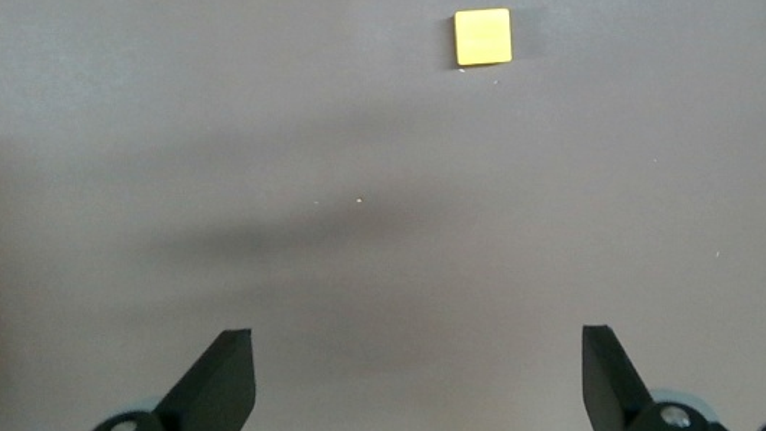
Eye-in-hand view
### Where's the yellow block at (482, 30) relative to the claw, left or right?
Right

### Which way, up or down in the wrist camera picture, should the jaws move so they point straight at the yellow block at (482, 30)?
Up

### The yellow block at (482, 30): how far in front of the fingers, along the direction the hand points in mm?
369 mm

